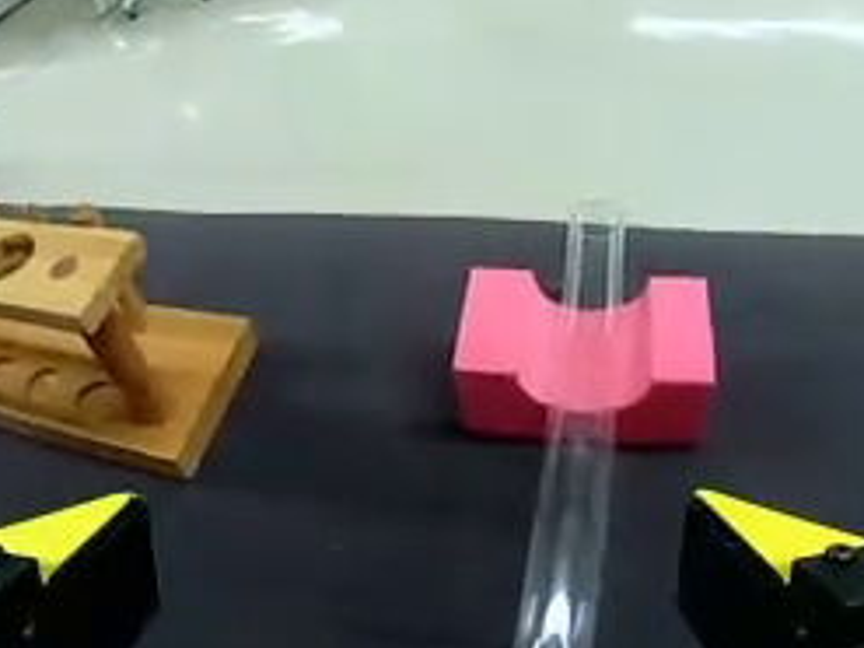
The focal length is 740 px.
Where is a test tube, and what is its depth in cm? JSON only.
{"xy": [557, 621], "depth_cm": 18.4}
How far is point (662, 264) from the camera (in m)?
0.29
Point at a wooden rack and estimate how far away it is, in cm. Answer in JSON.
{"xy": [5, 313], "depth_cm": 19.6}
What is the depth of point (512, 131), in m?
1.85
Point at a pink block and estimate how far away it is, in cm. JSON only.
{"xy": [526, 366], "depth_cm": 22.1}
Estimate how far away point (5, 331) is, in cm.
28.4
